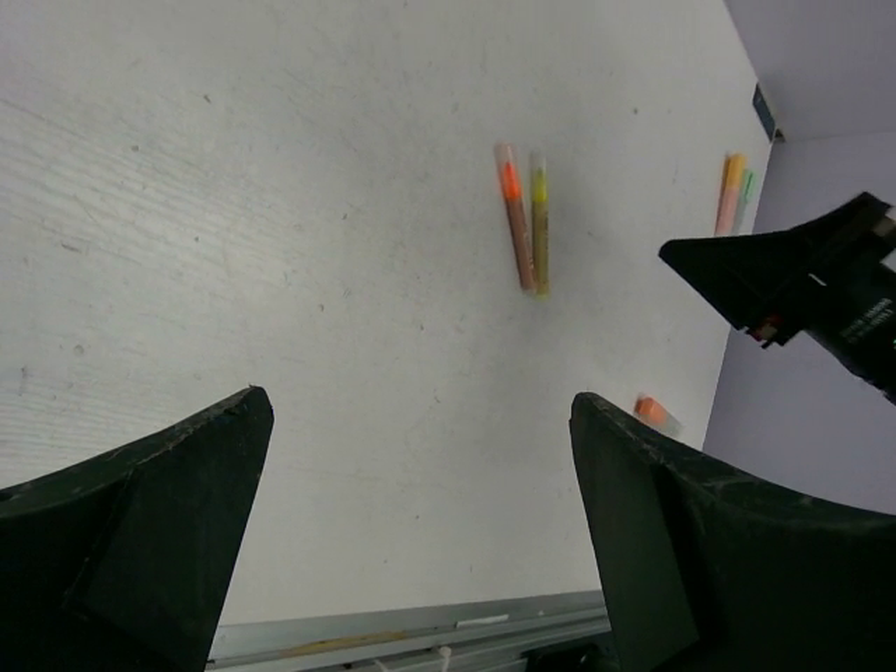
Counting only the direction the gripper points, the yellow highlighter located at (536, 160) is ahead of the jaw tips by 31 cm.
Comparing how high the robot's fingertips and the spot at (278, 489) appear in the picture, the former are higher.
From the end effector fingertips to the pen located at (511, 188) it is 30 cm.
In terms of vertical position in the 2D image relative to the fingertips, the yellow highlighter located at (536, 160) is further up.
